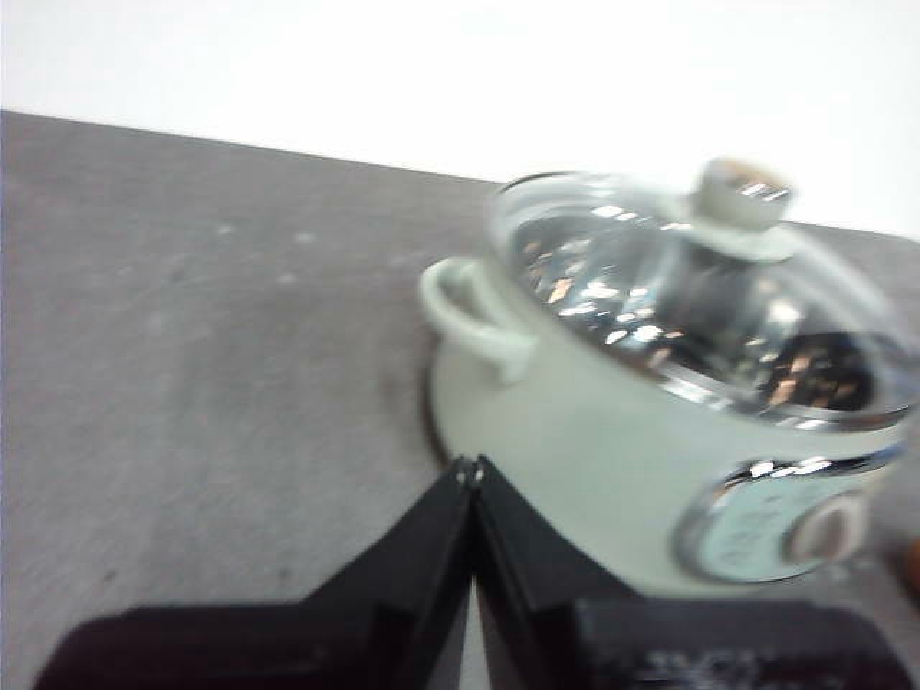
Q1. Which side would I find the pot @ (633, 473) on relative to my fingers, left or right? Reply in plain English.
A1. Hmm, right.

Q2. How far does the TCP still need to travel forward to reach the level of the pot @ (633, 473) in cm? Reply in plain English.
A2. About 12.8 centimetres along the axis.

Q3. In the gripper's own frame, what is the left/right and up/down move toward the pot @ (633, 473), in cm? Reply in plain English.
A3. It's 7.0 centimetres to the right and 7.8 centimetres down in the gripper's frame.

